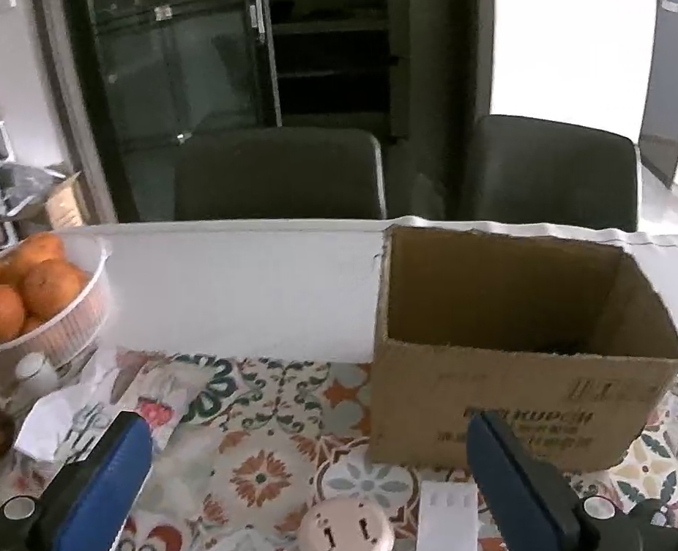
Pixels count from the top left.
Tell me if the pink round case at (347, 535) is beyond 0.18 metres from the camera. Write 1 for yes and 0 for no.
1

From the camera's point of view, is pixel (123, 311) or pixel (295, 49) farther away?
Pixel (295, 49) lies farther out.

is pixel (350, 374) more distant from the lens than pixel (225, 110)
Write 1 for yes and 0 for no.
0

